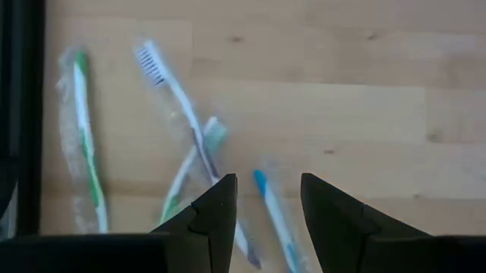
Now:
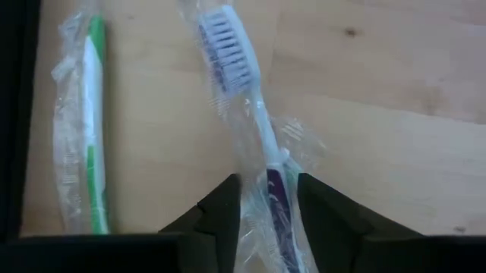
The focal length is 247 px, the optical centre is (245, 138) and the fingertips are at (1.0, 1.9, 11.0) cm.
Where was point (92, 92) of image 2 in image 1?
[81, 97]
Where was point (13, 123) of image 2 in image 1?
[33, 118]
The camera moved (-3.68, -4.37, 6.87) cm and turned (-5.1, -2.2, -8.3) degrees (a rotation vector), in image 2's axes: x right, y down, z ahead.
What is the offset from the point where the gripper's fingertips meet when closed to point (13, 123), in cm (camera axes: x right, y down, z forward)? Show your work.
Match in image 1: (33, 118)
Lens distortion: small
Corrected for the turn = (33, 118) rotated by (5.1, 2.2, 8.3) degrees = (52, 67)
Shift in y = 67 - 123 = -56 px
Pixels from centre = 67 - 138 = -71 px
Depth = (focal length * move down - pixels from centre * move ahead) / shift = (247 * (-4.37) - (-71) * 6.87) / (-56) = (-1079.39 - (-487.77)) / (-56) = -591.62 / (-56) = 10.6 cm
Right of the camera: about -10.1 cm
Down from the camera: about -0.7 cm
Offset = (right, down, depth) - fingertips = (-10.1, -0.7, 10.6) - (1.0, 1.9, 11.0) = (-11.1, -2.6, -0.4) cm
Is that point where the fingertips would close? no
